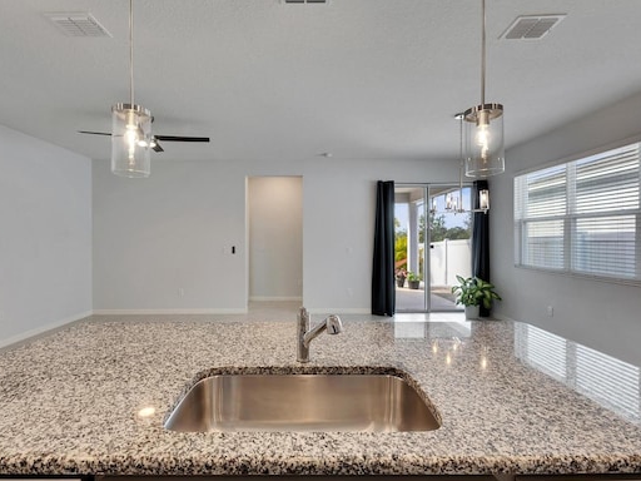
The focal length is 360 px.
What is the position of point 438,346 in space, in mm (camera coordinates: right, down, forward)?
(467, 420, 1464)

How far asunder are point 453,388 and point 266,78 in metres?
2.79

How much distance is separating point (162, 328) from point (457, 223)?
5.68m

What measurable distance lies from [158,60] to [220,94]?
0.74 m

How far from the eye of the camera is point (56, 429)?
0.79 meters

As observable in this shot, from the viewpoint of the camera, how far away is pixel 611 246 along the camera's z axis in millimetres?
3947

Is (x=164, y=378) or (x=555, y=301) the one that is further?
(x=555, y=301)

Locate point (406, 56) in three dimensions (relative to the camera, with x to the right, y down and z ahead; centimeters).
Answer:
(63, -136, 268)

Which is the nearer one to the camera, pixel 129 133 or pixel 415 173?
pixel 129 133

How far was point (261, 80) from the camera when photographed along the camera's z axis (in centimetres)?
306

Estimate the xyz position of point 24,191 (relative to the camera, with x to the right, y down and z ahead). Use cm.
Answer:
(-391, -65, 455)

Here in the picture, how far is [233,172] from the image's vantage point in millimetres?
6172

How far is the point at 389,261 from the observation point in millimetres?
6179

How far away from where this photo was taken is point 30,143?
4.66m

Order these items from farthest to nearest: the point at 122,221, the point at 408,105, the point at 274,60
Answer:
the point at 122,221 > the point at 408,105 > the point at 274,60

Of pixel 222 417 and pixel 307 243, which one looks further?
pixel 307 243

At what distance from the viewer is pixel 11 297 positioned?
14.3 feet

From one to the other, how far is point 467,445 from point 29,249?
574 centimetres

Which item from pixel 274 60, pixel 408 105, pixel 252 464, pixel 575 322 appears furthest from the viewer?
pixel 575 322

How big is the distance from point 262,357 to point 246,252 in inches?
198

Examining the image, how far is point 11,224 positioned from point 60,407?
4789mm

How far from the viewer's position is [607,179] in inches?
157

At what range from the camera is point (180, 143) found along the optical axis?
5.03 metres
